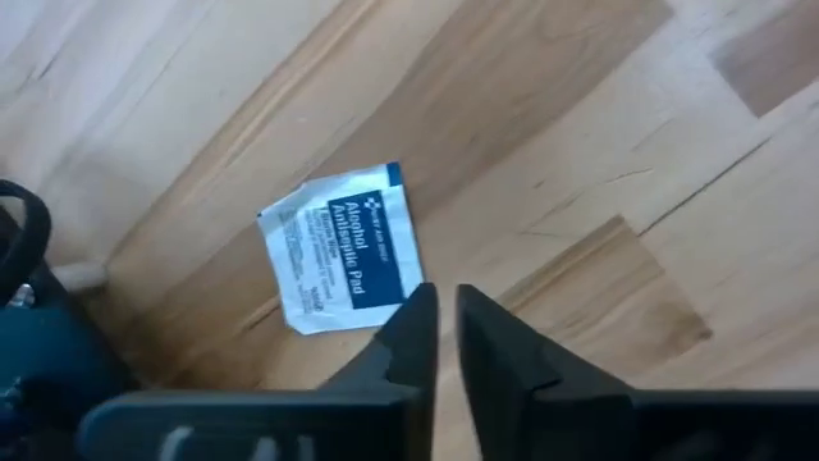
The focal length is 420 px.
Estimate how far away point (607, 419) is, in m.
0.041
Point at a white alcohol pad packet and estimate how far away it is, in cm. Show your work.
Pixel: (337, 228)
Edges: (325, 178), (357, 327)
Apparent size = sqrt((357 - 325)^2 + (327 - 178)^2) = 152 px
Actual size ≈ 5.0 cm
Distance = focal length * actual size / apparent size = 420 * 5.0 / 152 = 13.8 cm
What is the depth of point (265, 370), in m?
0.150
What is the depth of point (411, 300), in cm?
9.3
